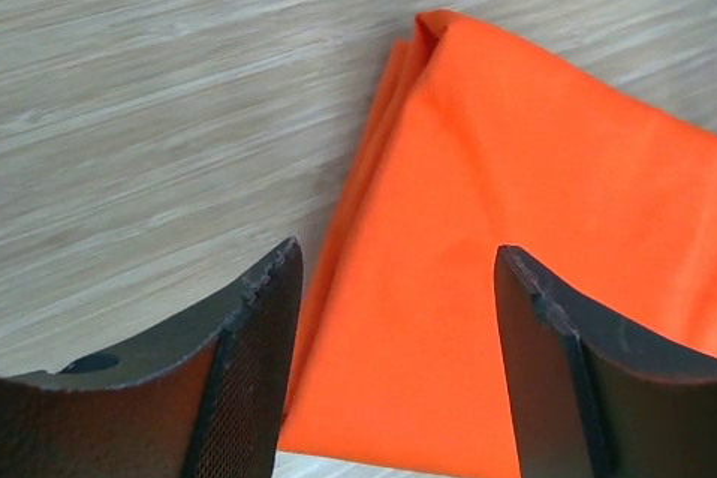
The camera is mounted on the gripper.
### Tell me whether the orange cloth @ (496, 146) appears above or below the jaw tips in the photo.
above

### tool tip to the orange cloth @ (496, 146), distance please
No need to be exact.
113 mm

